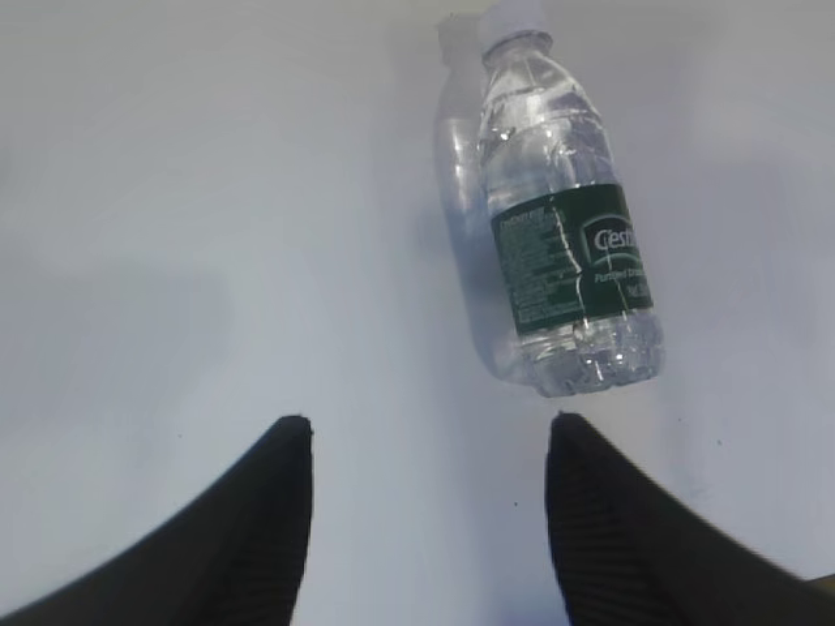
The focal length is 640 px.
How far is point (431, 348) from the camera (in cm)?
30.9
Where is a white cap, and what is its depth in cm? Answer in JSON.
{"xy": [497, 22], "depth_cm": 29.1}
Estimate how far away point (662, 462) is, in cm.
31.0
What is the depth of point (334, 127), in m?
0.319
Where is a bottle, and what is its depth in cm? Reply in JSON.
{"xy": [572, 268], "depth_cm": 26.0}
